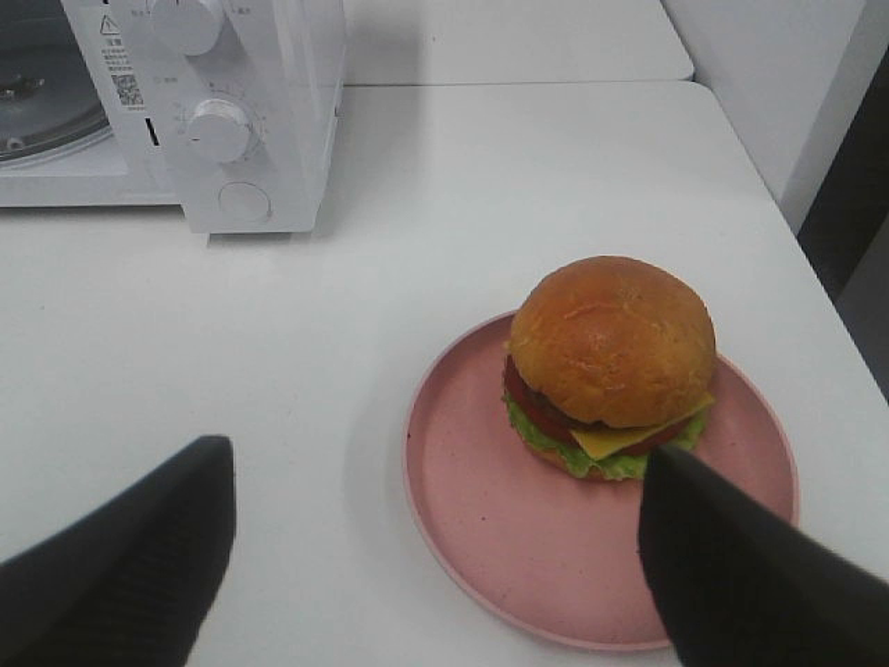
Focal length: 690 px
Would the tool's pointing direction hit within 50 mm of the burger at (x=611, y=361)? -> No.
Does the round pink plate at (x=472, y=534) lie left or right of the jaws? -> Right.
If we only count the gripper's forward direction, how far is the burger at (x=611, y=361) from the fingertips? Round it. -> Estimated 0.20 m.
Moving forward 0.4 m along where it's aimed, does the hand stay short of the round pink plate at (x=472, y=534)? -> No.
